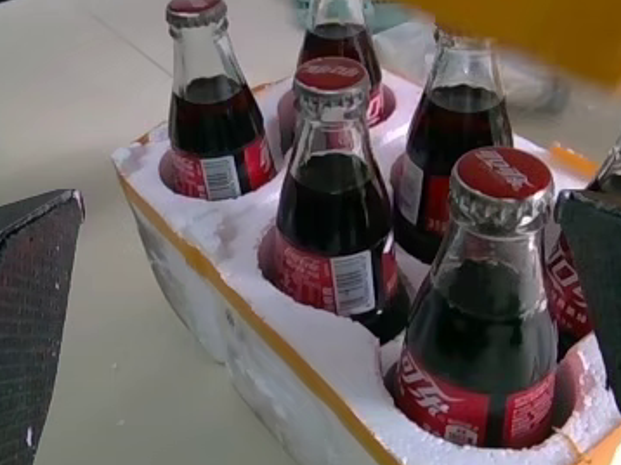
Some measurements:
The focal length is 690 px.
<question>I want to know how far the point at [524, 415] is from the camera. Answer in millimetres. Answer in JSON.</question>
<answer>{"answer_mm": 223}</answer>
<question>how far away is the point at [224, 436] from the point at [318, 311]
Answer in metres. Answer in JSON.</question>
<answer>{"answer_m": 0.107}</answer>
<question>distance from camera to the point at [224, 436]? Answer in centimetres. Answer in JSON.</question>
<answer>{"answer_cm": 33.9}</answer>
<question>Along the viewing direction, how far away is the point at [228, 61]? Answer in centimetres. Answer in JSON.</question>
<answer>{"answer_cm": 30.5}</answer>
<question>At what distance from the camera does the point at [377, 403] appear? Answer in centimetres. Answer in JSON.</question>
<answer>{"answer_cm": 23.7}</answer>
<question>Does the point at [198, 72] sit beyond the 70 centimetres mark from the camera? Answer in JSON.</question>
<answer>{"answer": false}</answer>
